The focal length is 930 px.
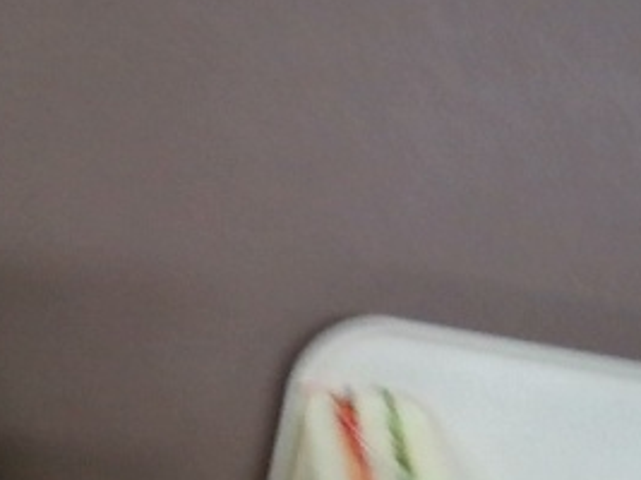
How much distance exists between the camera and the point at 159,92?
341 mm

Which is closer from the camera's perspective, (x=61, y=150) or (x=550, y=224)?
(x=61, y=150)

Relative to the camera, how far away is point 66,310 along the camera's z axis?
343mm

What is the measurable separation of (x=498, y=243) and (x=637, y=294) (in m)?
0.060

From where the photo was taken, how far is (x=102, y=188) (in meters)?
0.341

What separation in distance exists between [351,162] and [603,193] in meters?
0.098

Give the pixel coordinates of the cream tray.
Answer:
[594,452]

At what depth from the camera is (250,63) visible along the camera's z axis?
345 millimetres

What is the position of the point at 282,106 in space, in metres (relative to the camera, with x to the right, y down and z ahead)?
(-0.015, -0.048, 0.348)

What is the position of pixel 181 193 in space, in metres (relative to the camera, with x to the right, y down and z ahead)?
(-0.052, -0.017, 0.346)

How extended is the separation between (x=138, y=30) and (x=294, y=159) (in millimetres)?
73

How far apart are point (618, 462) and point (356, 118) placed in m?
0.173

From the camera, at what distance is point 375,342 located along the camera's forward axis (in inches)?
14.09

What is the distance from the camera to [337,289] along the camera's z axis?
1.172ft

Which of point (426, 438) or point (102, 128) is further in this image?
point (426, 438)

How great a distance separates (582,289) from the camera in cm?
37.1

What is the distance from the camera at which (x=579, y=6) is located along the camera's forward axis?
0.360 metres

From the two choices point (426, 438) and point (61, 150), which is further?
point (426, 438)
